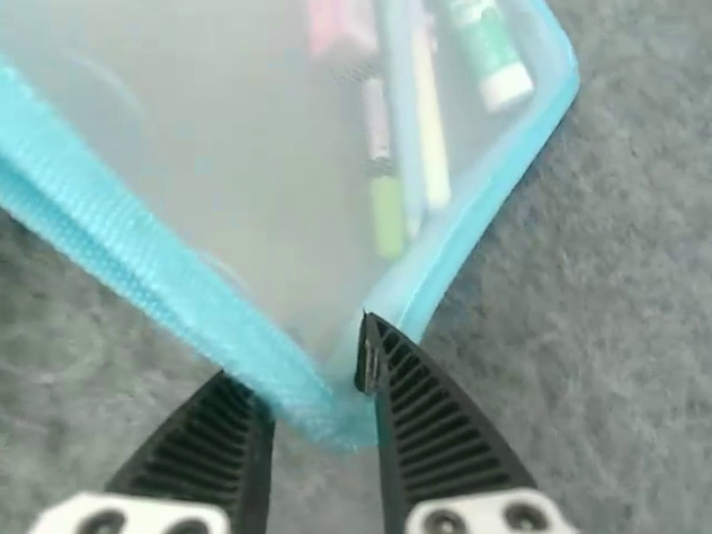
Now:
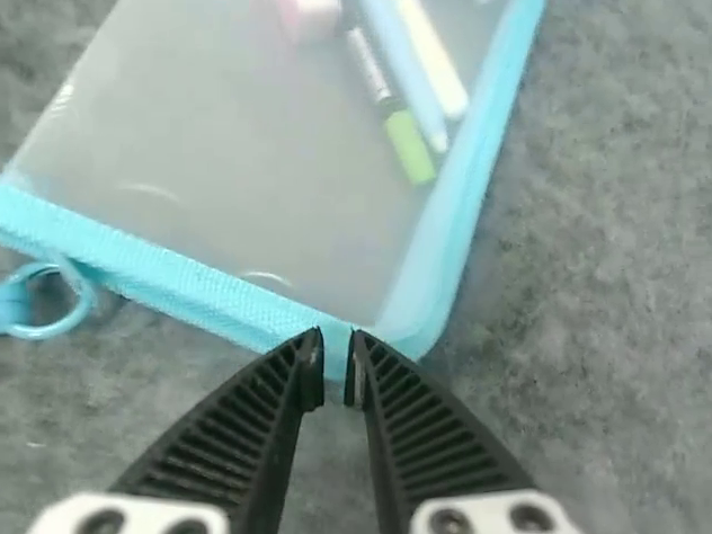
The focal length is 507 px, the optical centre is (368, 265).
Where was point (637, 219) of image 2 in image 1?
[665, 504]
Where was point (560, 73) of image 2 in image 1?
[643, 342]
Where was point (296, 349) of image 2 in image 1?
on the gripper
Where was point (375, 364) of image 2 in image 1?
on the gripper
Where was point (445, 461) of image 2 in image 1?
on the gripper
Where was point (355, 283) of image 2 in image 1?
hidden
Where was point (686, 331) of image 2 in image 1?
out of view
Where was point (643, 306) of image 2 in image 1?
out of view
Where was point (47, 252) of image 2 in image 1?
hidden
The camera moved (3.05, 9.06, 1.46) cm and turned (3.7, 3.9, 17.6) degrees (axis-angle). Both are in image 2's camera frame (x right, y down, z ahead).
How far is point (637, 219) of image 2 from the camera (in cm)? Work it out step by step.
Same point in image 1: (665, 504)
Lens distortion: small
Corrected for the turn = (665, 504) rotated by (-3.7, -3.9, -17.6) degrees = (689, 438)
Disparity in y = 438 − 219 = 219 px
Pixels from centre = 438 − 265 = 173 px
Depth = (focal length × move down − pixels from centre × move ahead) / disparity = (507 × 9.06 − 173 × 1.46) / 219 = (4593.42 − 252.58) / 219 = 4340.84 / 219 = 19.8 cm
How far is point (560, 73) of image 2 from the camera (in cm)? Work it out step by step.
Same point in image 1: (643, 342)
Lens distortion: small
Corrected for the turn = (643, 342) rotated by (-3.7, -3.9, -17.6) degrees = (617, 292)
Disparity in y = 292 − 73 = 219 px
Pixels from centre = 292 − 265 = 27 px
Depth = (focal length × move down − pixels from centre × move ahead) / disparity = (507 × 9.06 − 27 × 1.46) / 219 = (4593.42 − 39.42) / 219 = 4554 / 219 = 20.8 cm
